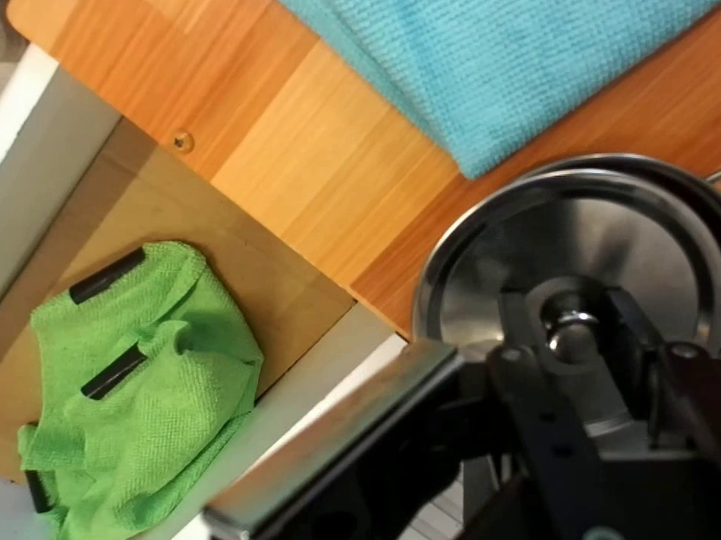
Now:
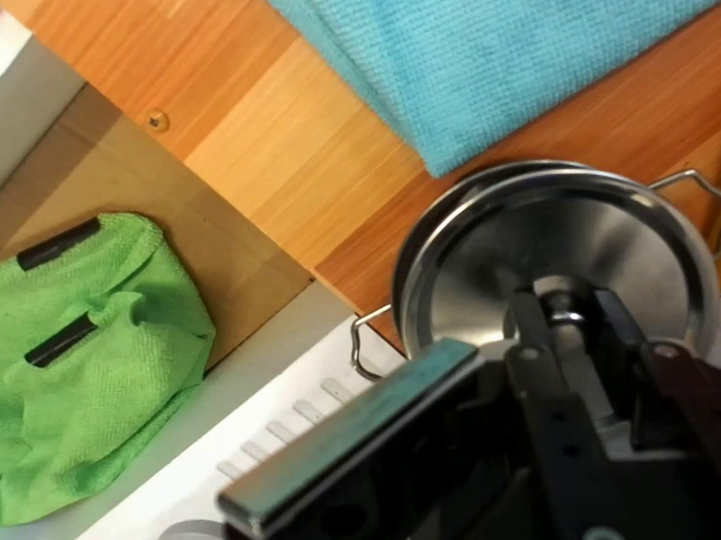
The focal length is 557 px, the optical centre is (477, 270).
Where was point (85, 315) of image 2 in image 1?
[135, 345]
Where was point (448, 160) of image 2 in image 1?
[484, 159]
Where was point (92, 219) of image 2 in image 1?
[138, 249]
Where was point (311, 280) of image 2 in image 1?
[354, 299]
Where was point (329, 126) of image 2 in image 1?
[356, 133]
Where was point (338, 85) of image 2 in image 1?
[362, 88]
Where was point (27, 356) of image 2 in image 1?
[83, 388]
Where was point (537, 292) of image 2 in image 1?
moved
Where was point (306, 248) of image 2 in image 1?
[341, 265]
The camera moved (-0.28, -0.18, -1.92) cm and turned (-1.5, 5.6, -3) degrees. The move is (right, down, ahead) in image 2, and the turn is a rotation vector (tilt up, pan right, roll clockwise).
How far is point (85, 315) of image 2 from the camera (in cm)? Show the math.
Same point in image 1: (135, 345)
Lens distortion: small
Without the rotation = (135, 345) rotated by (1.5, -5.6, 3) degrees = (53, 314)
Shift in x = 53 - 85 = -32 px
Pixels from centre = 53 - 477 = -424 px
Depth = (focal length * move right - pixels from centre * move ahead) / shift = (557 * (-0.28) - (-424) * (-1.92)) / (-32) = (-155.96 - 814.08) / (-32) = -970.04 / (-32) = 30.3 cm
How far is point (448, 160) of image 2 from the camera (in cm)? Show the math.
Same point in image 1: (484, 159)
Lens distortion: small
Without the rotation = (484, 159) rotated by (1.5, -5.6, 3) degrees = (436, 142)
Shift in y = 142 - 160 = -18 px
Pixels from centre = 142 - 270 = -128 px
Depth = (focal length * move down - pixels from centre * move ahead) / shift = (557 * (-0.18) - (-128) * (-1.92)) / (-18) = (-100.26 - 245.76) / (-18) = -346.02 / (-18) = 19.2 cm
